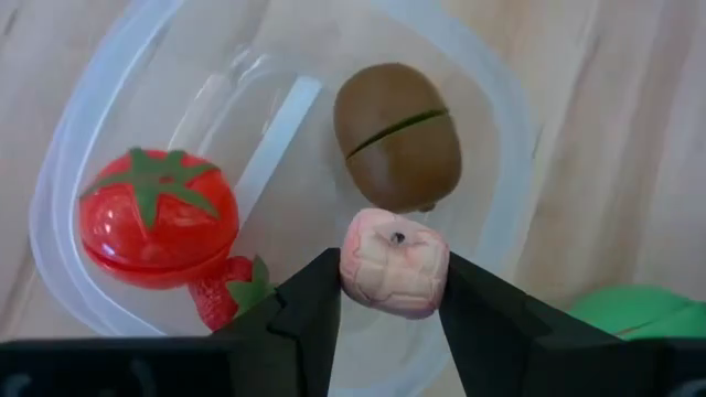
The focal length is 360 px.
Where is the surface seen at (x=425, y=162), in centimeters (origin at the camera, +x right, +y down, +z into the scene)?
(3.1, -1.8, 16.0)

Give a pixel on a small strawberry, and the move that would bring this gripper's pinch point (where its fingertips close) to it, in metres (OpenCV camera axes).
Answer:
[225, 296], offset (-0.067, 0.022, 0.047)

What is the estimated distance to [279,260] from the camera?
190mm

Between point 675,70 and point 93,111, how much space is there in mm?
404

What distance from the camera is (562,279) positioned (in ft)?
0.789

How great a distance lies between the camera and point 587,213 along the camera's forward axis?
249mm

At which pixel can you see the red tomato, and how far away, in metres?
[162,216], 0.137 metres

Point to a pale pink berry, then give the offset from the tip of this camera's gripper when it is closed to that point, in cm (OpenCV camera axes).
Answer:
(394, 265), offset (-0.1, -0.3, -2.0)

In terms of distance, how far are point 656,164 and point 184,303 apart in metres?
0.338

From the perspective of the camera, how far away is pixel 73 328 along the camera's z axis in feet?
0.574

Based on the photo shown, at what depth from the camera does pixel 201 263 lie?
145 mm

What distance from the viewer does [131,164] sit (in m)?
0.144

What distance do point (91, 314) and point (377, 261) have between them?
0.169 meters

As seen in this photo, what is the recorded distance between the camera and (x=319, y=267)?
0.089 m

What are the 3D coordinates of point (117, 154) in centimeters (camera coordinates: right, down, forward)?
(-12.4, -2.5, 18.4)

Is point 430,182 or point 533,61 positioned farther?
point 533,61

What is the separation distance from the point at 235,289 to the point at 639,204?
0.283 metres

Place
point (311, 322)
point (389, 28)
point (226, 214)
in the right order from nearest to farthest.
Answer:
point (311, 322)
point (226, 214)
point (389, 28)

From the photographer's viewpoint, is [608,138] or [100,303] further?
[608,138]

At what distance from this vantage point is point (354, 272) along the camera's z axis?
0.090 m
